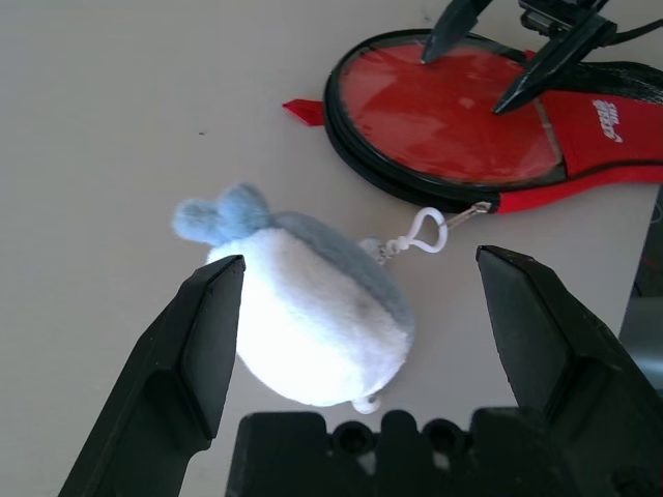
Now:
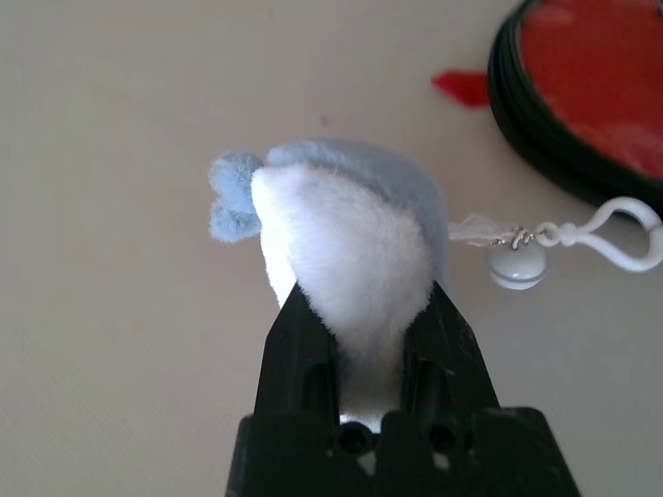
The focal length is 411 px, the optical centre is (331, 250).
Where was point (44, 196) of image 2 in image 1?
out of view
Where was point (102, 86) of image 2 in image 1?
out of view
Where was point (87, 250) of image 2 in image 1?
out of view
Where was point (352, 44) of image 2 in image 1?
[222, 76]
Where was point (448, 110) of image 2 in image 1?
[293, 127]
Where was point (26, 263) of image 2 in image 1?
out of view
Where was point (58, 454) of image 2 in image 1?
out of view
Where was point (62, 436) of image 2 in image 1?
out of view
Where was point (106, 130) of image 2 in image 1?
out of view
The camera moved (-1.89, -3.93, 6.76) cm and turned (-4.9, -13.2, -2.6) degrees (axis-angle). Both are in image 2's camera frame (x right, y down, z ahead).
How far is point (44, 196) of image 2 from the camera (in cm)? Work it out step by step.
In image 1: out of view, so can't triangulate
Depth by eye ≈ 22.4 cm
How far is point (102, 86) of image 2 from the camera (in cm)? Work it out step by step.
In image 1: out of view, so can't triangulate
Depth by eye ≈ 26.4 cm
